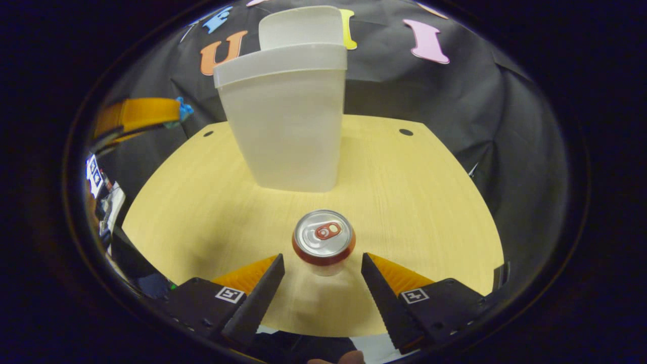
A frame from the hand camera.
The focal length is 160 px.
Operator: Find the bin and give the pixel.
Robot: [282, 116]
Operator: Where in the image do you see the red pop can, and how far from the camera (in inches)?
Robot: [323, 241], 5 inches
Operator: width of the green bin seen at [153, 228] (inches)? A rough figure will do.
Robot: No green bin in view.
